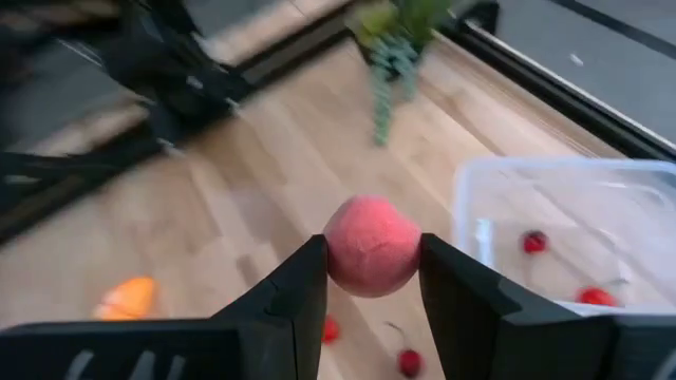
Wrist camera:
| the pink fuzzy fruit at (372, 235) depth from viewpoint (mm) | 97 |
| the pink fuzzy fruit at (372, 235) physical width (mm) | 30 |
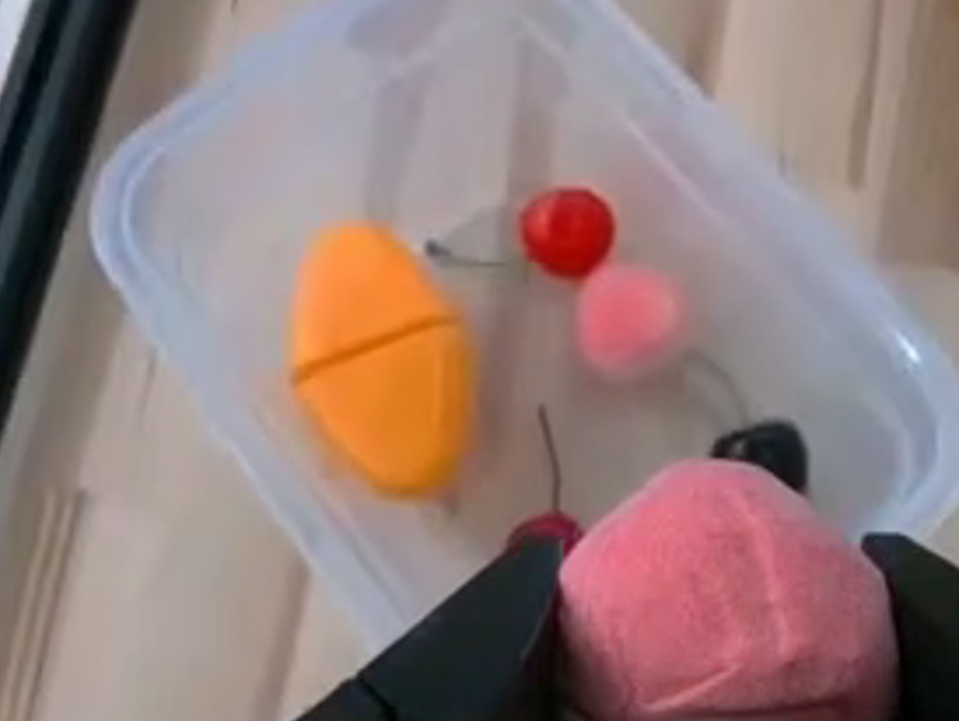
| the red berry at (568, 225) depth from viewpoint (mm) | 310 |
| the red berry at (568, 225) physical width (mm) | 26 |
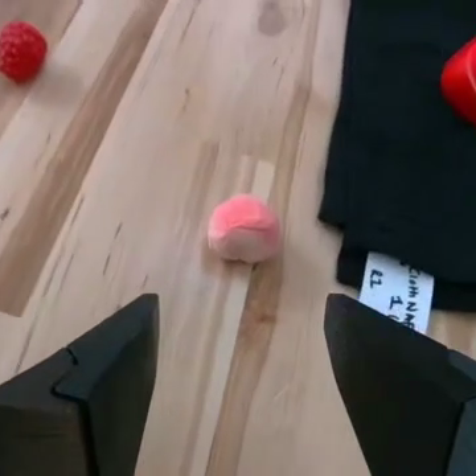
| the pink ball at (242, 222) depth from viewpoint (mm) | 177 |
